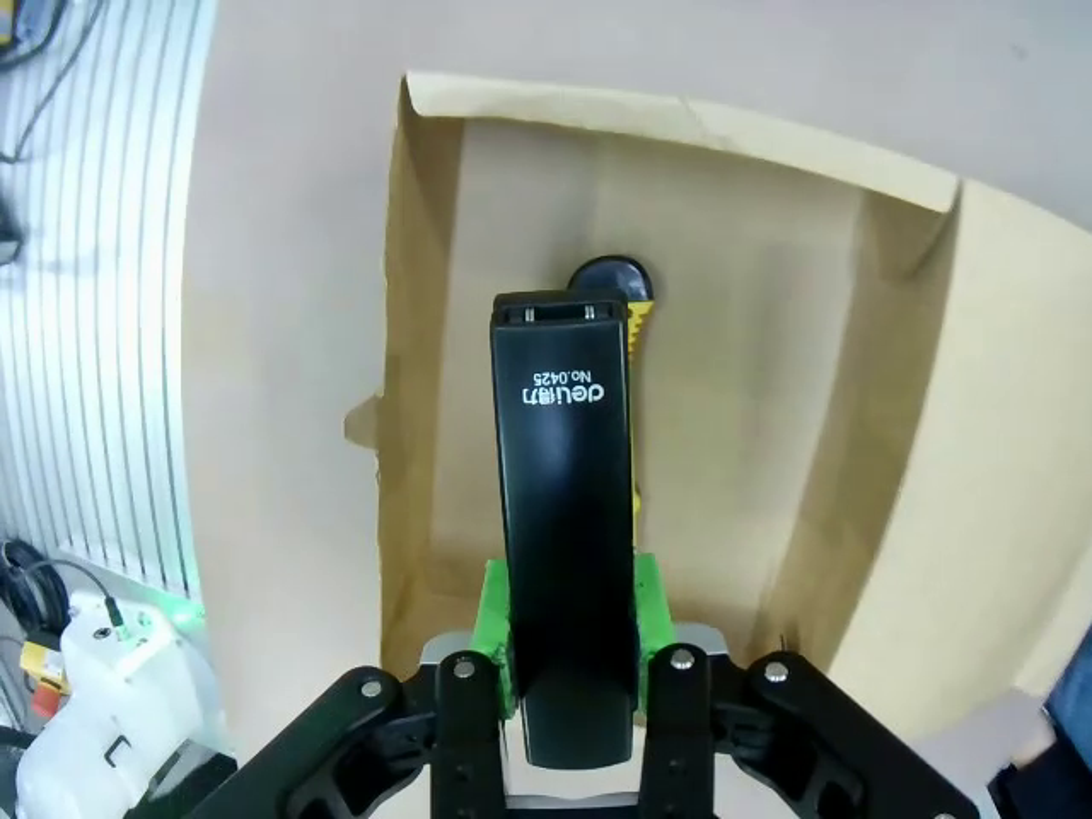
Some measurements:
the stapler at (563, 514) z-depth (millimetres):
118
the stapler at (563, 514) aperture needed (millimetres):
25
